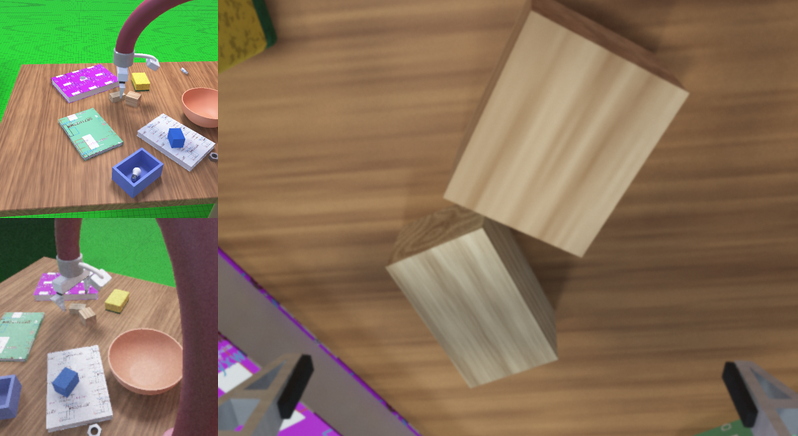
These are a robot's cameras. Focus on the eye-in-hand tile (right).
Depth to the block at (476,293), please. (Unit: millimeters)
Roughly 164 mm from the viewpoint.
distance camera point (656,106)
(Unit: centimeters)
Approximately 12.1 cm.
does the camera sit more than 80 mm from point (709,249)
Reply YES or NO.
YES.
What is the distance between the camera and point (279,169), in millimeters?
I'd estimate 173 mm.
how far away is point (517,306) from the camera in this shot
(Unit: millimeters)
It's roughly 166 mm from the lens.
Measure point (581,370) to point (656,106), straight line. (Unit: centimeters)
About 12.3 cm apart.
